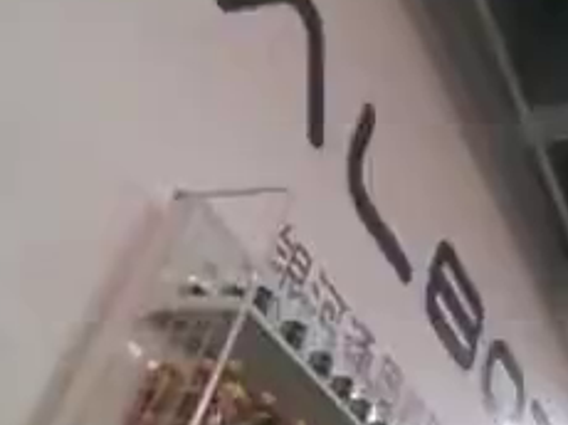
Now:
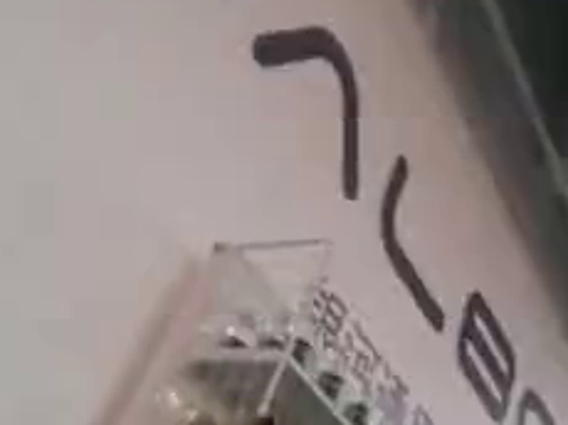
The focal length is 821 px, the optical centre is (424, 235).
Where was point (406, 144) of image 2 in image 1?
[373, 91]
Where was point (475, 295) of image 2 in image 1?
[444, 245]
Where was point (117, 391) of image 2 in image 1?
[77, 339]
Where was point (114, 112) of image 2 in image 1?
[69, 55]
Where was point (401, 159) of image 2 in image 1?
[368, 106]
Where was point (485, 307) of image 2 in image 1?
[454, 257]
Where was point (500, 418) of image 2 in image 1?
[467, 366]
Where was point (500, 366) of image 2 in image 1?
[468, 316]
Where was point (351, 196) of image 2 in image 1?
[317, 143]
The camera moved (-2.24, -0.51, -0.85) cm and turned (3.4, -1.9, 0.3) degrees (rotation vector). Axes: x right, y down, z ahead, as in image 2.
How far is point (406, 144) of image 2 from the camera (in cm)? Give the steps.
Match in image 1: (373, 91)
Lens distortion: small
Without the rotation = (373, 91) rotated by (-3.4, 1.9, -0.3) degrees = (400, 141)
Shift in x = 400 - 406 = -6 px, too small to triangulate
Depth ≈ 326.7 cm
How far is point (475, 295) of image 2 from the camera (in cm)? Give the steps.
Match in image 1: (444, 245)
Lens distortion: small
Without the rotation = (444, 245) rotated by (-3.4, 1.9, -0.3) degrees = (472, 294)
Shift in x = 472 - 475 = -3 px, too small to triangulate
Depth ≈ 371.0 cm
